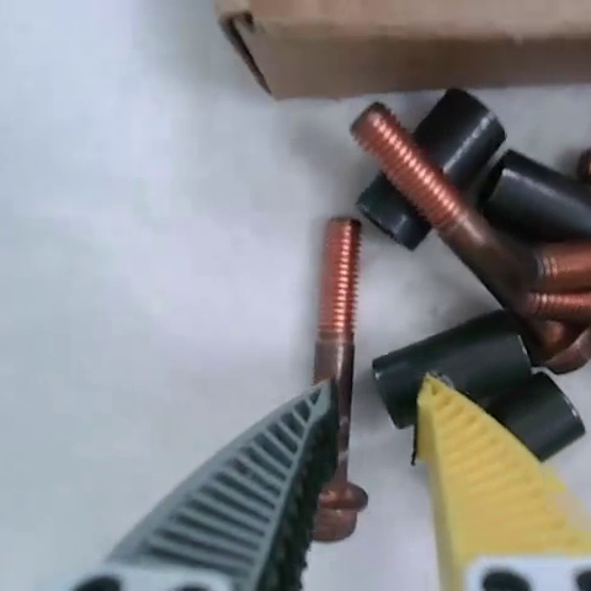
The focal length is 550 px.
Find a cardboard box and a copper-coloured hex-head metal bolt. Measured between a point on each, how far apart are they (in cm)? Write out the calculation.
Cardboard box: pixel (307, 48), depth ~ 12.5 cm
Copper-coloured hex-head metal bolt: pixel (341, 498), depth ~ 14.2 cm
Difference across the image ~ 10.7 cm
Depth difference = 14.2 - 12.5 = 1.7 cm
Distance = sqrt(difference across the image**2 + depth difference**2) = sqrt(10.7**2 + 1.7**2) = 10.8 cm
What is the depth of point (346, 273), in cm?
14.9
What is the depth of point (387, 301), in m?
0.160
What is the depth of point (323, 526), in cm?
14.3
